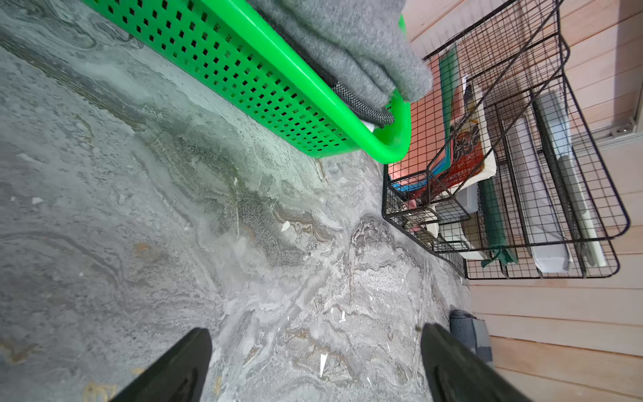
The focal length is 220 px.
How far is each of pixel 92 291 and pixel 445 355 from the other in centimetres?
17.4

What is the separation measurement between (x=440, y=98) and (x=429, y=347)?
0.37 meters

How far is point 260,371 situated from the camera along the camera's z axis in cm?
17.8

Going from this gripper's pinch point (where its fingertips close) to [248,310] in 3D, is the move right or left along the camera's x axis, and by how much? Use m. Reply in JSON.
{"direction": "left", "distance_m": 0.054}

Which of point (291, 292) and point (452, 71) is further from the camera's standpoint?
point (452, 71)

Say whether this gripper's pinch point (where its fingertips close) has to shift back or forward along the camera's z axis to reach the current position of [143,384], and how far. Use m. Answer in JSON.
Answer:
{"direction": "back", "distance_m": 0.034}

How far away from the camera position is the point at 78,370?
0.12m

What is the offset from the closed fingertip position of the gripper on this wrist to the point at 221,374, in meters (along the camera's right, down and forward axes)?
(-0.067, 0.061, 0.063)

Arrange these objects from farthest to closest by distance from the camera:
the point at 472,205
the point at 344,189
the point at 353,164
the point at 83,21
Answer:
1. the point at 472,205
2. the point at 353,164
3. the point at 344,189
4. the point at 83,21

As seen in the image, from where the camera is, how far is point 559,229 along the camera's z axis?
1.174 ft

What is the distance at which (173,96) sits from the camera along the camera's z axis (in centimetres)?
17.2

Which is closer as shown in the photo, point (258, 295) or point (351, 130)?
point (351, 130)

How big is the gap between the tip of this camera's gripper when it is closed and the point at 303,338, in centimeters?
13.4

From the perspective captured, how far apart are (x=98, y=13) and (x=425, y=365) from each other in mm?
268

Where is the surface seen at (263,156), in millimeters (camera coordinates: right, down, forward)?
(-51, -44, 218)

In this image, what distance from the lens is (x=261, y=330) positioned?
18.5 centimetres

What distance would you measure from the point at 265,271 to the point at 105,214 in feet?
0.37

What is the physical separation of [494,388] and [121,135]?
0.698 feet

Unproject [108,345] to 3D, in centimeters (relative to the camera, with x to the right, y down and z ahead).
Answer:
(-11.5, 7.3, 12.4)

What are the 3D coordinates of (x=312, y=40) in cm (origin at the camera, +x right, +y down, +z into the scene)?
(-0.3, -11.1, 16.1)

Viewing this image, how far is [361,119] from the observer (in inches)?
8.23

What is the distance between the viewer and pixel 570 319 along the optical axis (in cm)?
50.0

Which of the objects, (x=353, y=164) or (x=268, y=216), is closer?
(x=268, y=216)

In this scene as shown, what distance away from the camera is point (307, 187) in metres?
0.25

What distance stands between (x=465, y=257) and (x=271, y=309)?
52.7 centimetres

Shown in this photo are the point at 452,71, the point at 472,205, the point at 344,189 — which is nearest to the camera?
the point at 344,189

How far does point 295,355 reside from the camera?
202 millimetres
